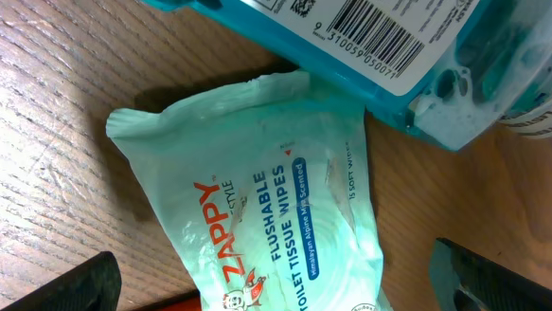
Q: The point at 401,24 — depth?
A: 73 mm
Q: What depth would a depth sensor at the camera report for the point at 388,104?
A: 89 mm
Q: If I'm looking through this camera, how far away is the point at 97,206?
A: 101 mm
Q: What distance separates the point at 439,43 from the camera?
A: 79 mm
Q: The point at 372,173 further away than the point at 241,181?
A: yep
Q: How far is the point at 372,173 from the point at 439,43?
A: 69 mm
